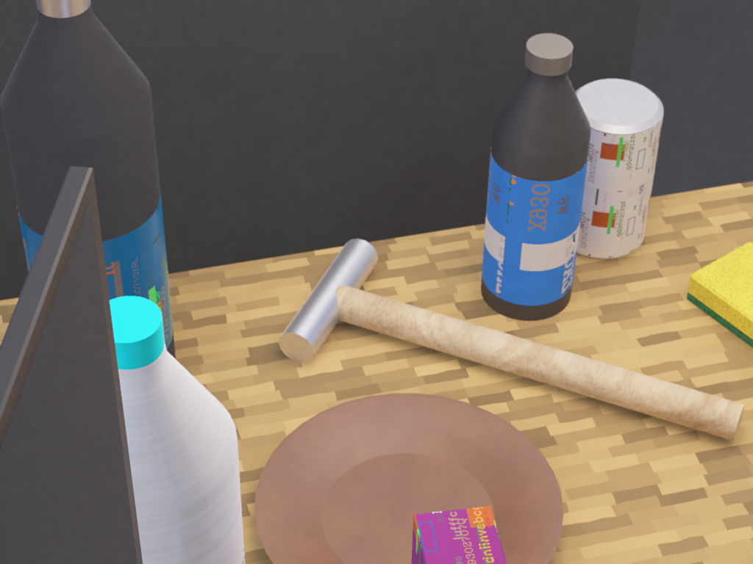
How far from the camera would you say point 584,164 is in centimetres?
110.0

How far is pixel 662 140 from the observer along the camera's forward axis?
2.73m

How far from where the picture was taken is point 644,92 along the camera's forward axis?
1175 mm

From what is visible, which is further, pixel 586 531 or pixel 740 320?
pixel 740 320

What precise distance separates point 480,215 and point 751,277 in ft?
1.70

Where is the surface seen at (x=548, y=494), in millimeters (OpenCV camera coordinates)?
(107, 133, 1027)

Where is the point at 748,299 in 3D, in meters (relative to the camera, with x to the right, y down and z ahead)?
(0.261, 0.013, 1.155)

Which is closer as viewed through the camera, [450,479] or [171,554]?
[171,554]

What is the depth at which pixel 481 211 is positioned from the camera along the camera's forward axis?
1.66 m

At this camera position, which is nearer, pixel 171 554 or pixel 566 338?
pixel 171 554

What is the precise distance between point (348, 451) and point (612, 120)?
0.984 ft

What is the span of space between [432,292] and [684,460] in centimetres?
22.9

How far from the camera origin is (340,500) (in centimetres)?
103.7

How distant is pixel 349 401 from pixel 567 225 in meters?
0.19

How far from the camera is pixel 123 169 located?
0.97 metres

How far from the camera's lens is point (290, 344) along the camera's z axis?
1.13 m

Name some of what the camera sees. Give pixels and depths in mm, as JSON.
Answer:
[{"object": "bottle", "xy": [536, 188], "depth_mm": 1093}, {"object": "can", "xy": [618, 166], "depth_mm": 1162}]

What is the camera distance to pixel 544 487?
3.386 ft
